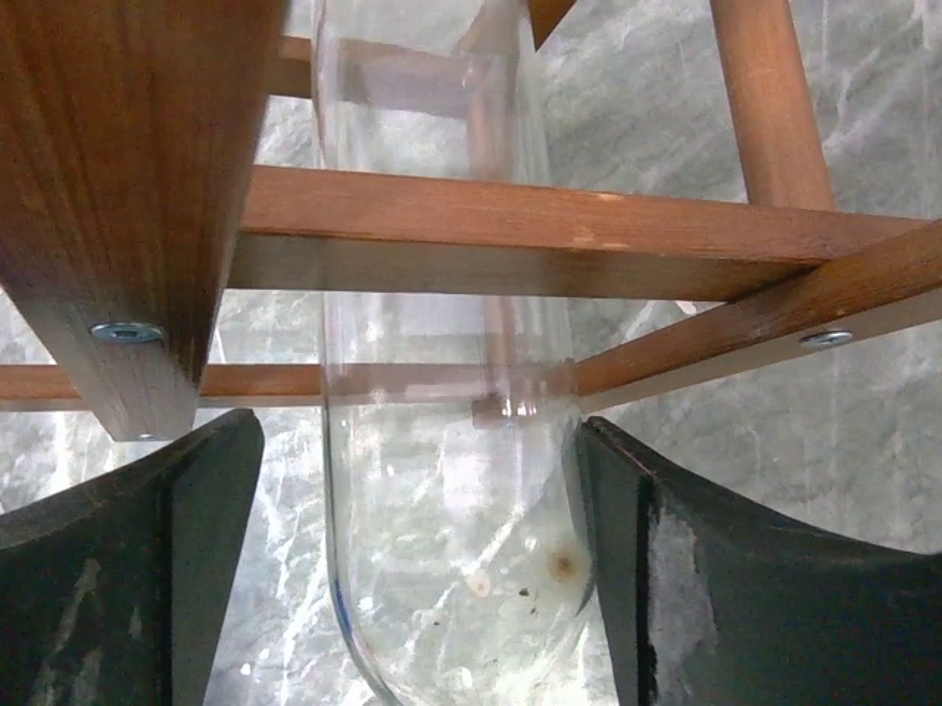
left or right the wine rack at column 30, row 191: Left.
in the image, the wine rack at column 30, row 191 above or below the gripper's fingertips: Above.
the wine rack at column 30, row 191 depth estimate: 2.0 in.
